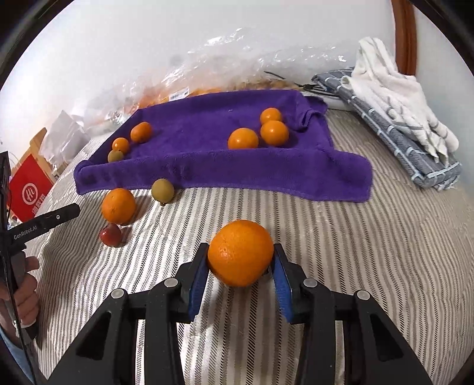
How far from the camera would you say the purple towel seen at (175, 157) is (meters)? approximately 0.166 m
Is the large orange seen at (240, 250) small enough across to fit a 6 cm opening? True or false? true
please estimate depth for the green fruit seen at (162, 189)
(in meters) approximately 0.167 m
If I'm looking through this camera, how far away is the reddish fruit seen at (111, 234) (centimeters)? approximately 13.7 cm
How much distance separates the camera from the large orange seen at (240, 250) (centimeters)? approximately 9.7 cm
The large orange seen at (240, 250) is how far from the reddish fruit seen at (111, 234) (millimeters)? approximately 128 mm
